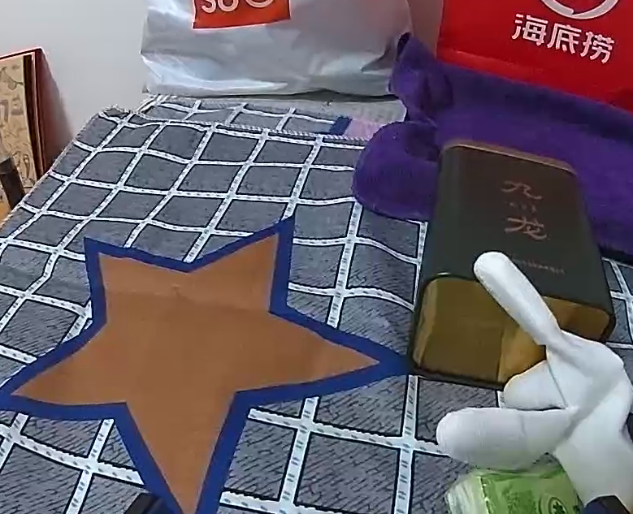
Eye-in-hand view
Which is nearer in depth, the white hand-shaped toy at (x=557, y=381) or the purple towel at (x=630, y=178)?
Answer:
The nearer one is the white hand-shaped toy.
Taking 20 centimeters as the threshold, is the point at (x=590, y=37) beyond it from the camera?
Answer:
Yes.
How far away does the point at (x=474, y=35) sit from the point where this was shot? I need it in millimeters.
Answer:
It's roughly 426 millimeters from the lens.
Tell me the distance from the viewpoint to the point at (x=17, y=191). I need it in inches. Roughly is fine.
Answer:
I'd estimate 23 inches.
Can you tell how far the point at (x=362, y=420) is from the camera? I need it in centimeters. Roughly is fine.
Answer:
About 20 centimeters from the camera.
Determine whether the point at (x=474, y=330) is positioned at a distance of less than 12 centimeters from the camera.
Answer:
No.
